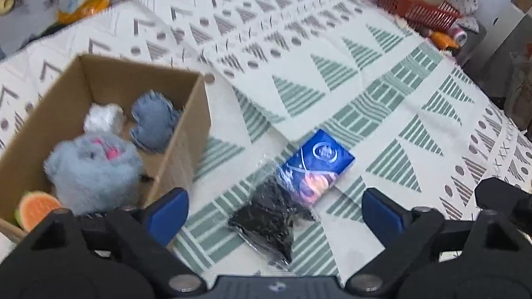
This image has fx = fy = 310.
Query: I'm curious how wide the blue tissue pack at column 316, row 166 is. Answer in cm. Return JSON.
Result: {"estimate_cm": 5.0}
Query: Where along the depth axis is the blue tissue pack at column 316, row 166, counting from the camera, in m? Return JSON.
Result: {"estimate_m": 0.309}
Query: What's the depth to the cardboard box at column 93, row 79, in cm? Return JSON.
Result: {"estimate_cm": 30.6}
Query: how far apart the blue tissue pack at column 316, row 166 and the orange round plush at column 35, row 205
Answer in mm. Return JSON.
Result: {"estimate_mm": 277}
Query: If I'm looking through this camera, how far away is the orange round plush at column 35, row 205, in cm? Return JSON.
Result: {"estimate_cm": 20.8}
